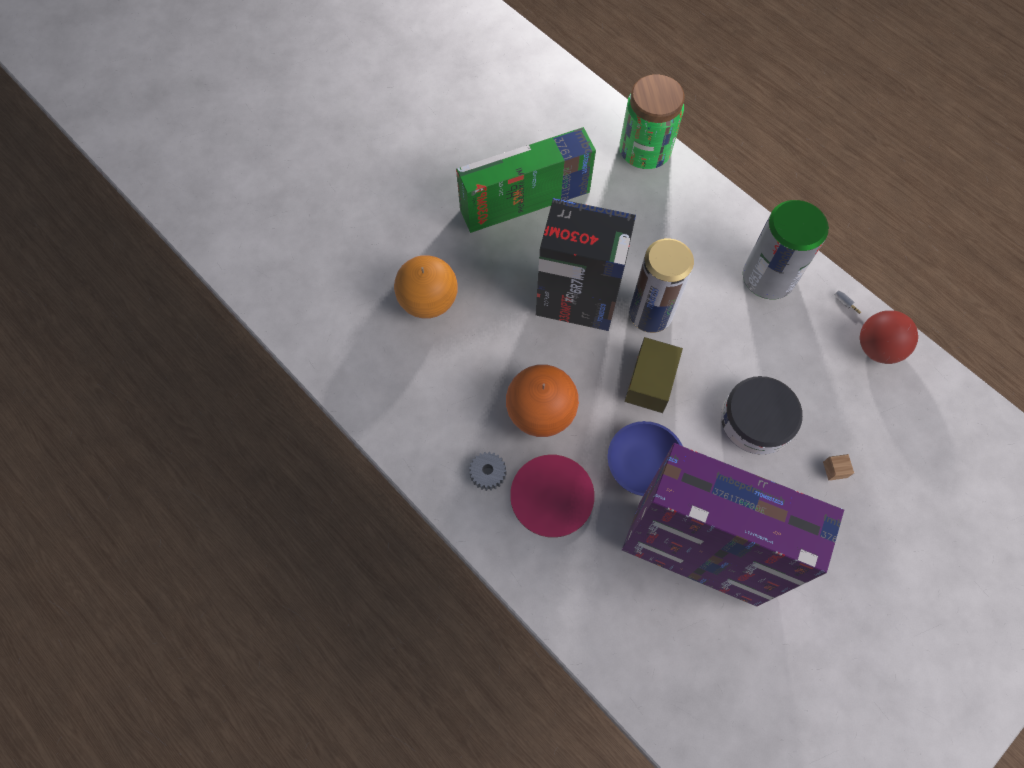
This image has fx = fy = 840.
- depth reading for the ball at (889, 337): 94.8 cm
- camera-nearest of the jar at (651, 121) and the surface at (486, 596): the jar at (651, 121)
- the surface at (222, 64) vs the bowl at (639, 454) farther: the surface at (222, 64)
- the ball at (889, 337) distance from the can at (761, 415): 17.2 cm
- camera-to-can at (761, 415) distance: 93.6 cm
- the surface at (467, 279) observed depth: 104.0 cm
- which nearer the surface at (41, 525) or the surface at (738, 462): the surface at (738, 462)
